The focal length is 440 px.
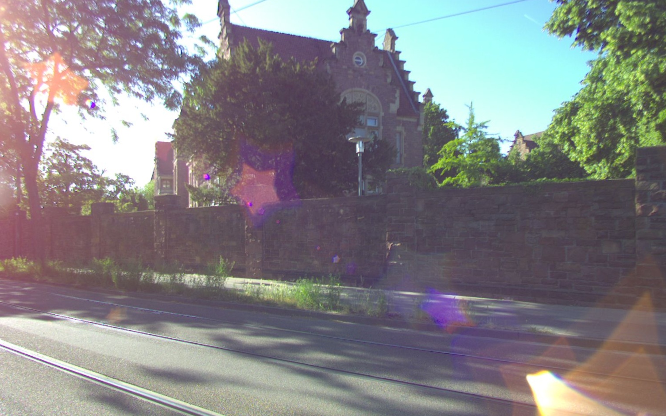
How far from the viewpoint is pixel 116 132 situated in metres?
19.2

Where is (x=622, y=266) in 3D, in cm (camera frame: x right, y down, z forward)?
(514, 102, 837)

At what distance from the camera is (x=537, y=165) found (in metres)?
73.2

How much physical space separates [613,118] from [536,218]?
27.7 feet

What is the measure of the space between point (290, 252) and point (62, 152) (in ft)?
134

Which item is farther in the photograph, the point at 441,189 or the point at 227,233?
the point at 227,233

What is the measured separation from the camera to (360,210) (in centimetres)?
1130

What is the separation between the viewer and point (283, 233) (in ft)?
41.7

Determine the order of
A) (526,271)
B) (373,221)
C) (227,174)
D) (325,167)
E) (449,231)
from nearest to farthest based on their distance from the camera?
(526,271) → (449,231) → (373,221) → (325,167) → (227,174)

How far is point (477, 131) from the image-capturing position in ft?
159

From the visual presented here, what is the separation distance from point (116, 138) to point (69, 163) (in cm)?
3035

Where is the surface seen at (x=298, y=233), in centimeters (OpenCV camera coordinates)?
(-98, 69, 1239)

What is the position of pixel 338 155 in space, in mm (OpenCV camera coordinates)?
(188, -2066, 18212)

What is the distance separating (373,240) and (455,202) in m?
2.18

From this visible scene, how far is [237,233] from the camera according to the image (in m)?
13.8

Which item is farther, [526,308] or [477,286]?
[477,286]

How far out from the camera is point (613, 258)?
843cm

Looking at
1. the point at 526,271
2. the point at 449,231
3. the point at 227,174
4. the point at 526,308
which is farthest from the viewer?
the point at 227,174

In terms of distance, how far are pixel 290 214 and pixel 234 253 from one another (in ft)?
8.29

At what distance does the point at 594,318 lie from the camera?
7.39 meters

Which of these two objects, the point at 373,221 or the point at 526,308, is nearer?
the point at 526,308

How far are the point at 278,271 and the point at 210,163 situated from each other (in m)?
8.94

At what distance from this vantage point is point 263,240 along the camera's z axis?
42.8ft
